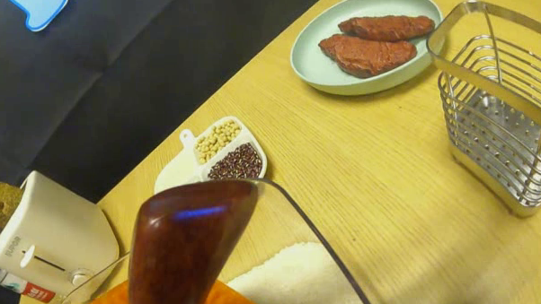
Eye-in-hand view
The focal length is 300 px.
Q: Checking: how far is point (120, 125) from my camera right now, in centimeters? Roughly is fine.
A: Approximately 52 centimeters
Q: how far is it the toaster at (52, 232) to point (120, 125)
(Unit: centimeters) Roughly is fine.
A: Approximately 34 centimeters
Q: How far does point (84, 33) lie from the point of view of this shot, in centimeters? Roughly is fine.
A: Approximately 42 centimeters
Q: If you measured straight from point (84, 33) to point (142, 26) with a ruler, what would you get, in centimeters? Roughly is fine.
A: Approximately 12 centimeters
